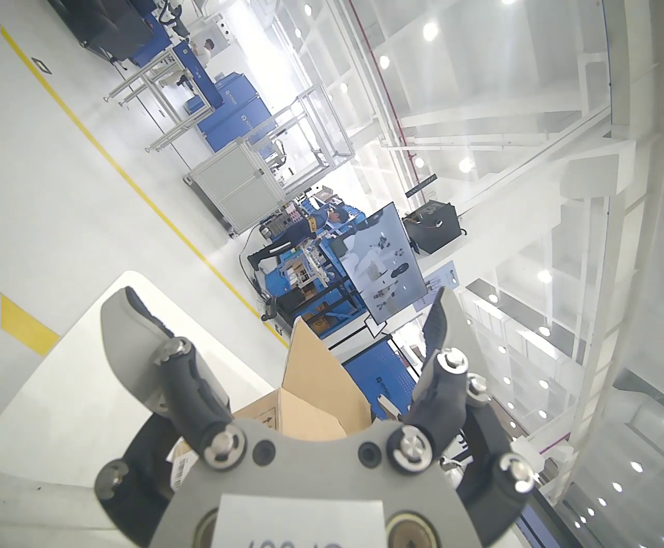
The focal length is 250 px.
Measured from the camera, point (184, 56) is 211cm away.
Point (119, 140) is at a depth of 197cm.
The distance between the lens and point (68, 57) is 186cm.
